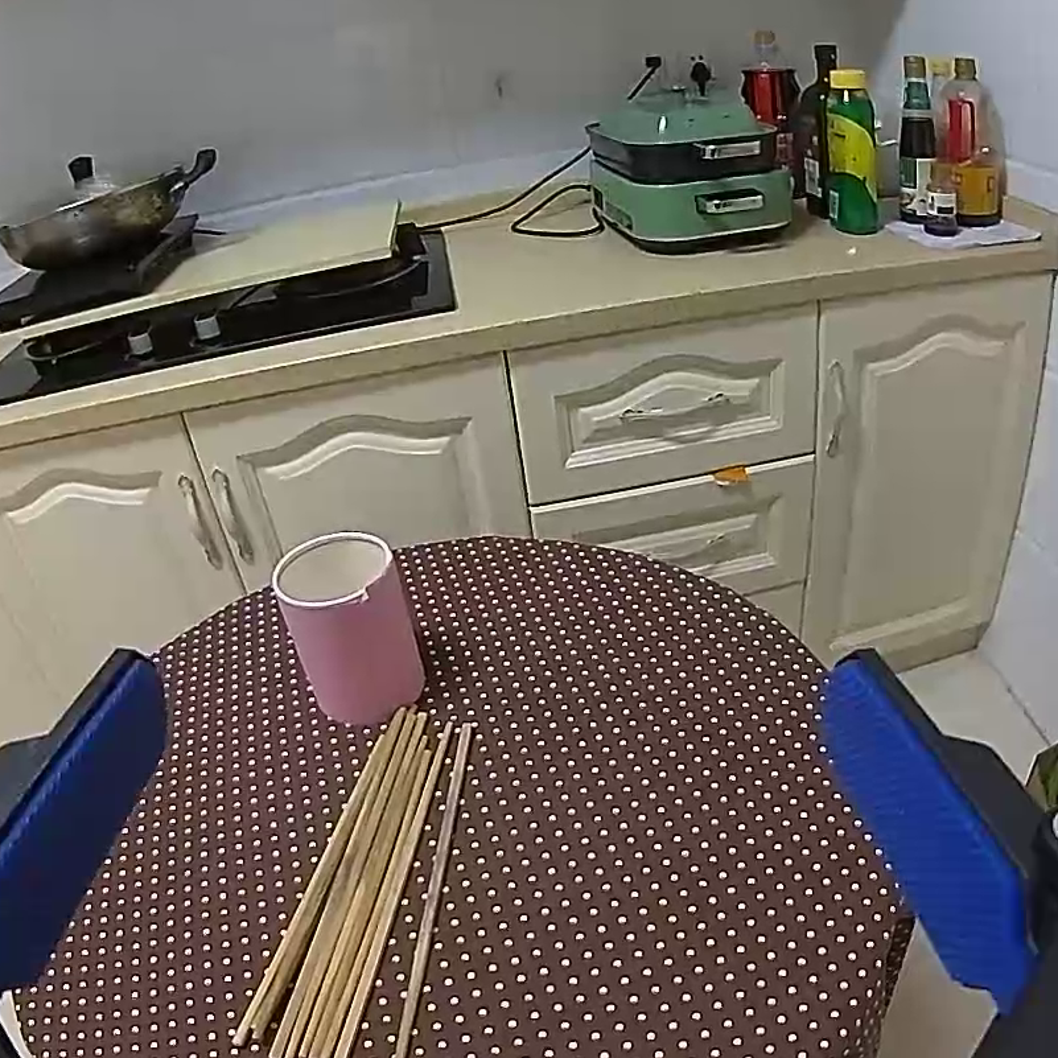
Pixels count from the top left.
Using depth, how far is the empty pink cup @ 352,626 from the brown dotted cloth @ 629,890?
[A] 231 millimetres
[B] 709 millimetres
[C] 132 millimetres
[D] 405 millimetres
A
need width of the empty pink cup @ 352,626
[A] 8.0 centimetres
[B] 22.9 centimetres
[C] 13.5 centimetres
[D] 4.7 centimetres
A
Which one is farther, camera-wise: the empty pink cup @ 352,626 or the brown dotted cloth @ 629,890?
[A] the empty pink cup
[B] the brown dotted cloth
A
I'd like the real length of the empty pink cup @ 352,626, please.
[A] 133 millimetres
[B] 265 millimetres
A
